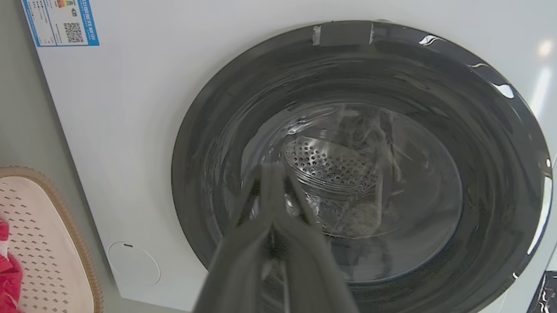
Report the depth value at the spot at (x=223, y=202). In cm, please. Answer in JSON.
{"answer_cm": 50.4}

distance camera the spot at (x=413, y=33)
In cm, please. Answer in JSON.
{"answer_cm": 35.7}

Find the difference in distance from the camera, the spot at (x=472, y=266) versus the spot at (x=292, y=25). In cm, please. Answer in JSON.
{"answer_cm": 8.8}

Between the spot at (x=413, y=33) and the spot at (x=34, y=297), what's the distance, in cm? Answer in JSON.
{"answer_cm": 57.2}

At what distance from the camera does the spot at (x=34, y=297) appear, in cm? Answer in JSON.
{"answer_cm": 45.4}

Compare the depth of the spot at (x=526, y=288) and the spot at (x=232, y=107). Which is farther? Answer in JSON.
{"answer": "spot at (x=526, y=288)"}

